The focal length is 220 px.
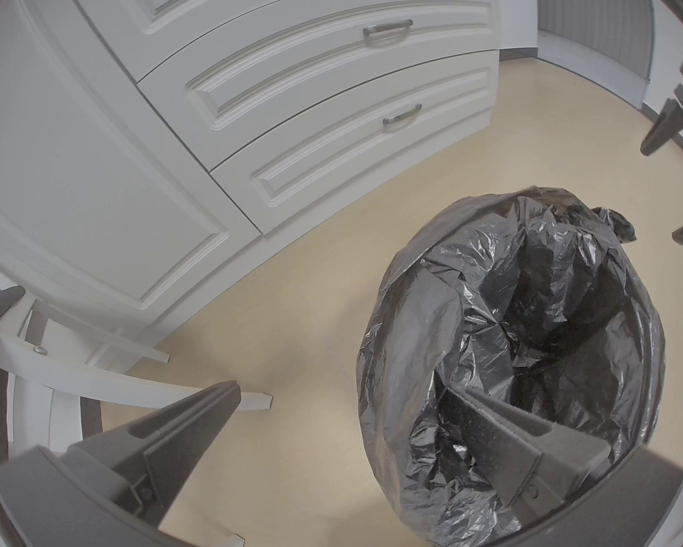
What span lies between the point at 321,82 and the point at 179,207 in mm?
329

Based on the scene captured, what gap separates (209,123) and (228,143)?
1.78 inches

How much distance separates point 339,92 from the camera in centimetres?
32.4

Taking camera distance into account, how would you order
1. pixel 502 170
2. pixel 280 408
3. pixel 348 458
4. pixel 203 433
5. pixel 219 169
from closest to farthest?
pixel 203 433 → pixel 348 458 → pixel 219 169 → pixel 280 408 → pixel 502 170

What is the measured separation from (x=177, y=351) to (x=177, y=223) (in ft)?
1.233

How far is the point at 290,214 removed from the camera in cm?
46.4

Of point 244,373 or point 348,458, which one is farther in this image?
point 244,373

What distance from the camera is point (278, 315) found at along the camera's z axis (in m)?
0.458

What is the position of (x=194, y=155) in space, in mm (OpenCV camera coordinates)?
(-237, -192, 284)

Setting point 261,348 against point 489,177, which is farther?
point 489,177

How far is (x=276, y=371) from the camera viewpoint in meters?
0.399

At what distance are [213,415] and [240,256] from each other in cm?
46.7

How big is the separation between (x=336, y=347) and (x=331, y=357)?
0.064ft

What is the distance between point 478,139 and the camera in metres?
0.554

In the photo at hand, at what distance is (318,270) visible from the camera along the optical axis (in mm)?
484

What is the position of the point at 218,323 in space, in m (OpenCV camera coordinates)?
(-0.311, 0.126, 0.495)

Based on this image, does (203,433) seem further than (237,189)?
No

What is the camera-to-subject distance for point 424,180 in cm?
52.5

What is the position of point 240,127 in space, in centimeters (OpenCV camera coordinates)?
(-16.1, -23.5, 29.2)

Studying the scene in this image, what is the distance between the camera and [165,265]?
0.379 m

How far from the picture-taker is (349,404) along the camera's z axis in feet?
1.104

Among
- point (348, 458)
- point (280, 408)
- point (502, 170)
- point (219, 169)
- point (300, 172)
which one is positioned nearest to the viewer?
point (348, 458)

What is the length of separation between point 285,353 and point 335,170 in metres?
0.395
